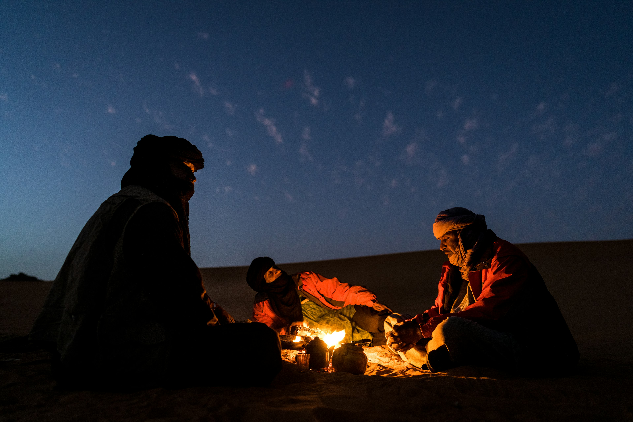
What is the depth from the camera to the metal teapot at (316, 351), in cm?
331.4
